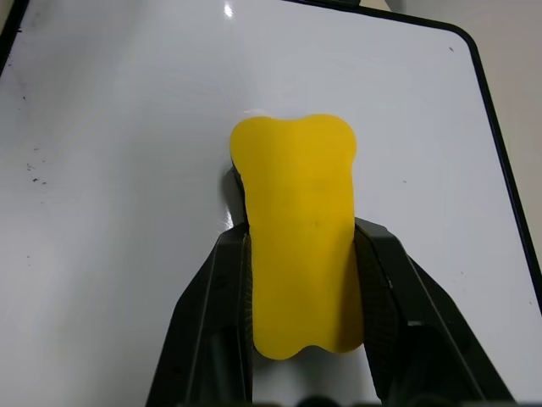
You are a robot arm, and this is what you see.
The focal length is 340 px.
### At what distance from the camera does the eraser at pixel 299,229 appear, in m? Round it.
Estimated at 0.09 m.

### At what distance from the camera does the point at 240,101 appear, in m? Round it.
Estimated at 0.12 m.

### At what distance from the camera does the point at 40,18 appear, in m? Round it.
Estimated at 0.12 m.

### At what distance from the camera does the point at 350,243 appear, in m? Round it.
Estimated at 0.09 m.

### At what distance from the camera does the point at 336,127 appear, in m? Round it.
Estimated at 0.10 m.

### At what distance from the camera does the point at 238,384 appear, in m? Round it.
Estimated at 0.07 m.

